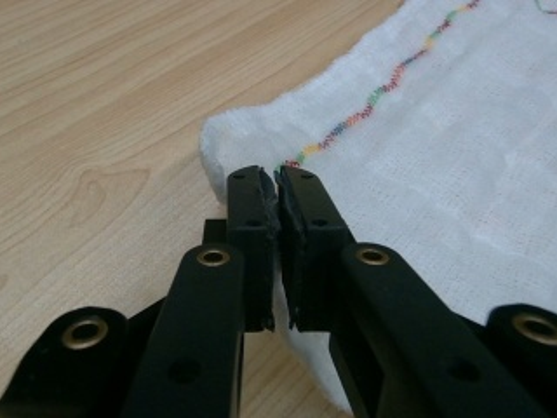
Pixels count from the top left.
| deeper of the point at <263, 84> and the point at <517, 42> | point at <517, 42> |
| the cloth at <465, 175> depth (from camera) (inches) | 6.9 |
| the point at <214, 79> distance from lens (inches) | 7.1 |
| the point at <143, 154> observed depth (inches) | 6.2 |
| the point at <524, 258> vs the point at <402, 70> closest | point at <524, 258> |
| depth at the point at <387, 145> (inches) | 6.9 |
